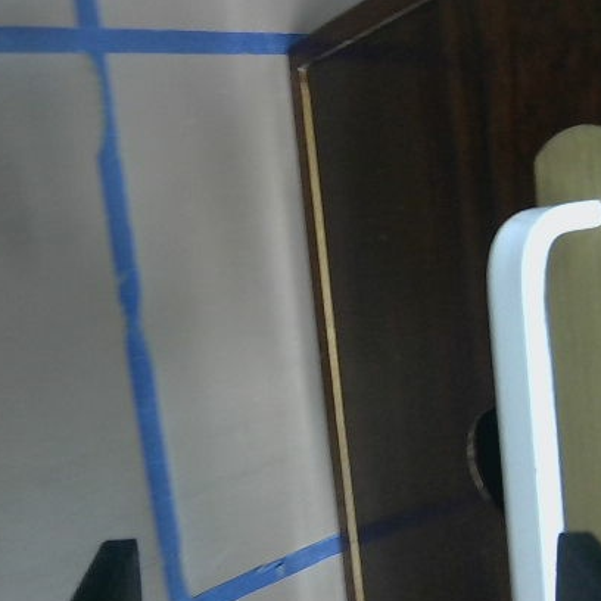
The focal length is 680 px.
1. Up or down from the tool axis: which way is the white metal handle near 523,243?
Up.
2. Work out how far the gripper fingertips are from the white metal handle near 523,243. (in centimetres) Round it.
9 centimetres.
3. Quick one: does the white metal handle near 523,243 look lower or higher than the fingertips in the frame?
Higher.
